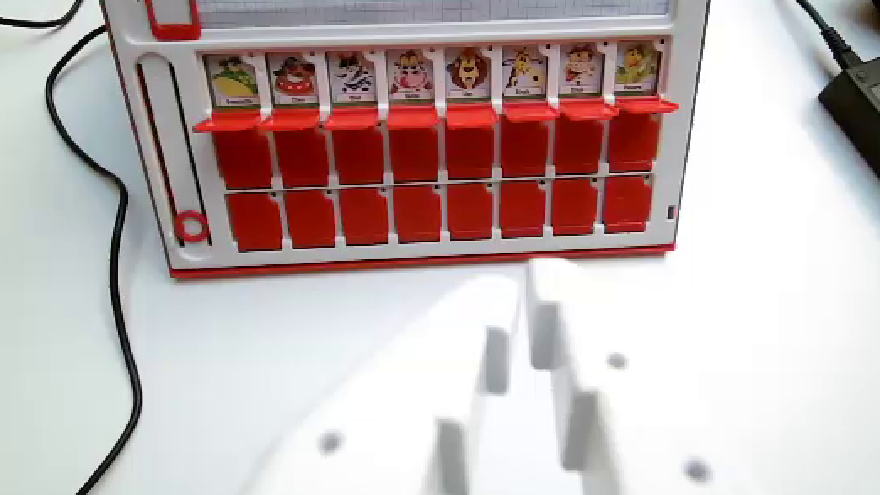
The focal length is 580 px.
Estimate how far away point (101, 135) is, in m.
0.391
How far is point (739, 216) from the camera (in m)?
0.376
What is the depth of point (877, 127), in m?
0.380
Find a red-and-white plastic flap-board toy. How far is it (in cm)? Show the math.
Position in the image: (400, 47)
Edges: (115, 55), (700, 55)
Size in pixels = 700 - 115 = 585 px
Physical size ≈ 30.2 cm
Distance from the camera = focal length × physical size / size in pixels = 580 × 30.2 / 585 = 29.9 cm
